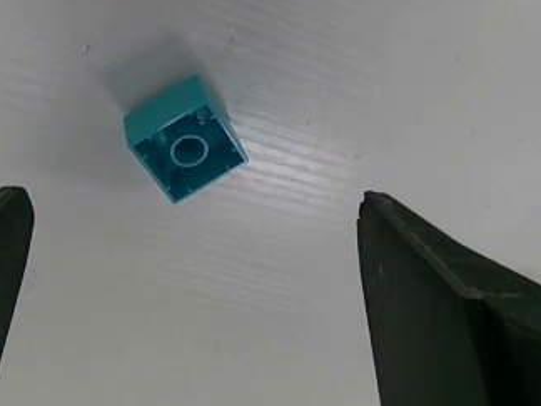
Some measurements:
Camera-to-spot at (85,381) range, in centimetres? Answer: ~31.3cm
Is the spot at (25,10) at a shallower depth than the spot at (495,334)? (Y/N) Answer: N
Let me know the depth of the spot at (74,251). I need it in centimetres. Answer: ~26.5cm
